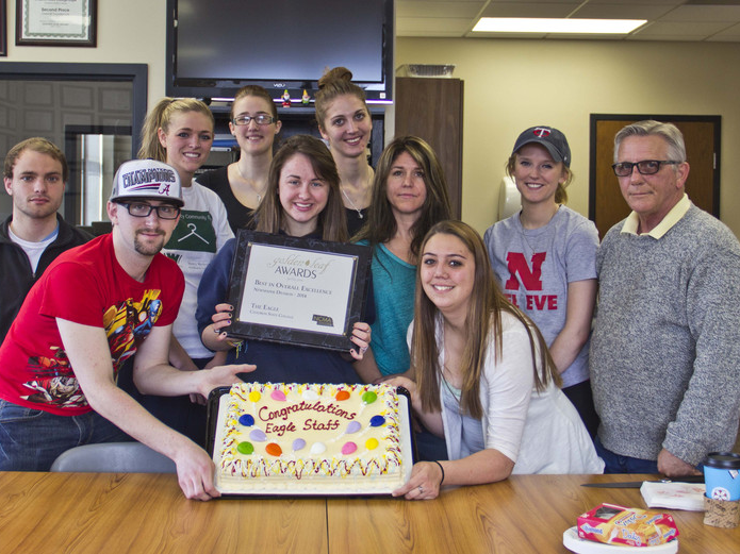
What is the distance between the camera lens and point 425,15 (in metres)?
6.08

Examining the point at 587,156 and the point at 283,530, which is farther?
the point at 587,156

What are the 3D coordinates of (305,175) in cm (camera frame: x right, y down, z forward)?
(-20, -31, 227)

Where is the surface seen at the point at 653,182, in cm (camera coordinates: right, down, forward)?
(90, -30, 234)

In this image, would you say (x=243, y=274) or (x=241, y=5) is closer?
(x=243, y=274)

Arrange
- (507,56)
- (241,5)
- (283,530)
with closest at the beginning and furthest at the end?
(283,530) → (241,5) → (507,56)

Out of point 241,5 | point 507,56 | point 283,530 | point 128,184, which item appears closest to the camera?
point 283,530

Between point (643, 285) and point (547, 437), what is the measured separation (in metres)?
0.59

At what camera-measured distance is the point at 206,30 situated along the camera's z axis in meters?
4.33

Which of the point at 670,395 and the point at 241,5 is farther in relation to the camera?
the point at 241,5

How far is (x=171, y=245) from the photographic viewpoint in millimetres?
2688

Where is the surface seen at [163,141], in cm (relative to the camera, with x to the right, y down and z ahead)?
(-81, -53, 285)

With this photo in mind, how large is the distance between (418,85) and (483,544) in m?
3.98

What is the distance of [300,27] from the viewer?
4.40 metres

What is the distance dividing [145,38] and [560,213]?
2833 millimetres

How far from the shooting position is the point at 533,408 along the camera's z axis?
214 cm

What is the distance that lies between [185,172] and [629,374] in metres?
1.76

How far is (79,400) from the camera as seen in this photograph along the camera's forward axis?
207 cm

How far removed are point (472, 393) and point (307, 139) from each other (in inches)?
37.2

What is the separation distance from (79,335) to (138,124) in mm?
2727

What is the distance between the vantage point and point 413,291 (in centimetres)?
244

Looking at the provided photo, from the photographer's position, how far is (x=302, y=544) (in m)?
1.53

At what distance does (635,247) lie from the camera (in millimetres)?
2401
